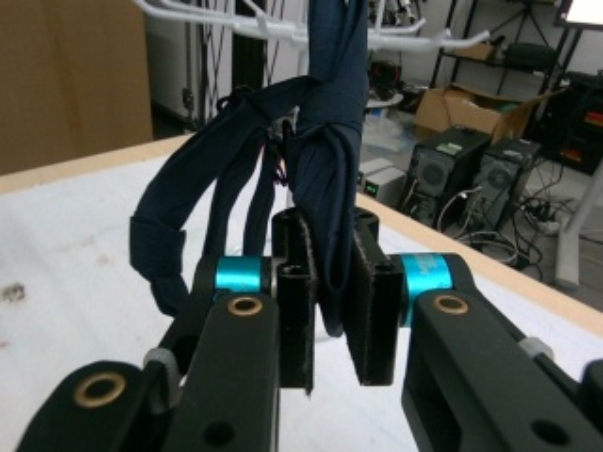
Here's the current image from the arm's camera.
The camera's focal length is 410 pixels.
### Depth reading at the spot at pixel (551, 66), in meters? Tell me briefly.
Approximately 2.57 metres.

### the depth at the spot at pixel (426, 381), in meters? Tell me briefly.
I'd say 0.07 metres.

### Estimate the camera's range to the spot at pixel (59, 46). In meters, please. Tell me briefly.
Maybe 1.56 metres.

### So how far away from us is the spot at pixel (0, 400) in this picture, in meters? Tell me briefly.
Estimated at 0.24 metres.

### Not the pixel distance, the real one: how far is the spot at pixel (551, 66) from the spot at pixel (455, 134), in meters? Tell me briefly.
roughly 1.33 metres

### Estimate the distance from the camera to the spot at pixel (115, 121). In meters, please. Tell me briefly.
Roughly 1.84 metres.

